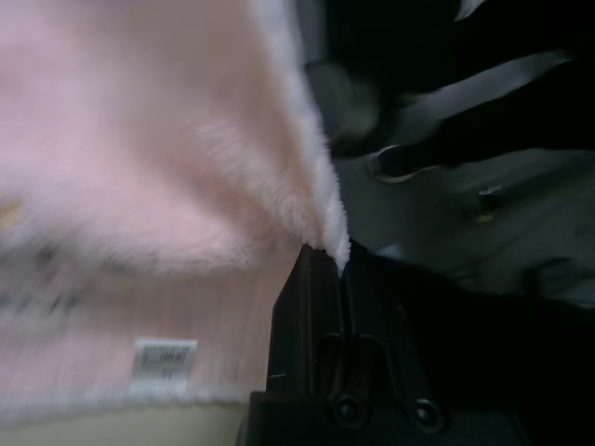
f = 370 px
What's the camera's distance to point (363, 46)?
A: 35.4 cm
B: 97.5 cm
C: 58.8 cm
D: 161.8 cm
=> A
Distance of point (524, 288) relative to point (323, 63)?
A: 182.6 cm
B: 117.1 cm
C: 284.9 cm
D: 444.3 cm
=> B
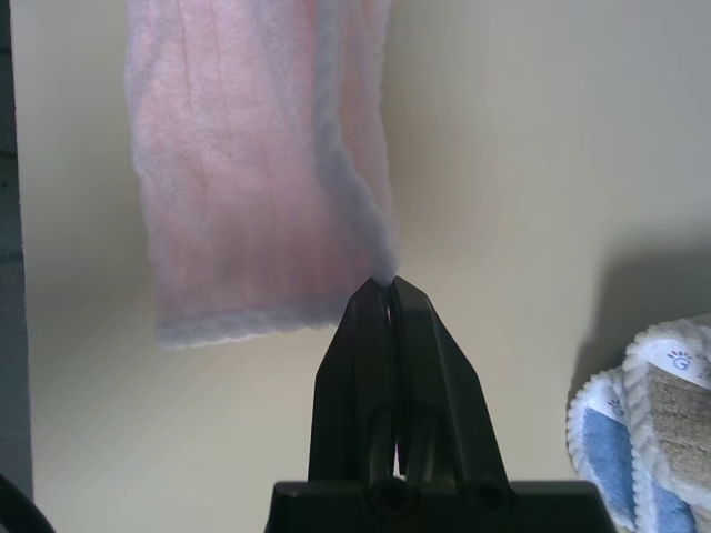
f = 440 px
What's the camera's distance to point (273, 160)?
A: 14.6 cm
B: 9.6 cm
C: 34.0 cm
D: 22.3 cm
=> A
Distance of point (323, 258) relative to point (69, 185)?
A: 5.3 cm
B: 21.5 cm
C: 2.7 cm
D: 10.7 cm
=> D
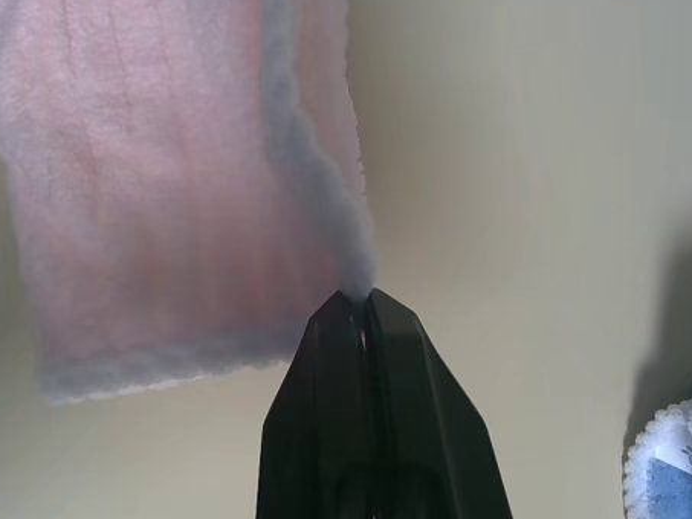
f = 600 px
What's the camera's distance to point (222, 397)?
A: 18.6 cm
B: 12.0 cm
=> A
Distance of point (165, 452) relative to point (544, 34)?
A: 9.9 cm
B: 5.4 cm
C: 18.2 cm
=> C
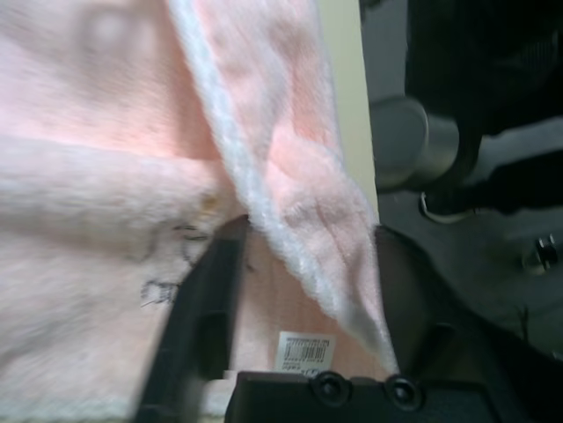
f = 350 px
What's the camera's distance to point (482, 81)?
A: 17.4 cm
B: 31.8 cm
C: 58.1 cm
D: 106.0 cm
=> B
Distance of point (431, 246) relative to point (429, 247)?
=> 0.6 cm.
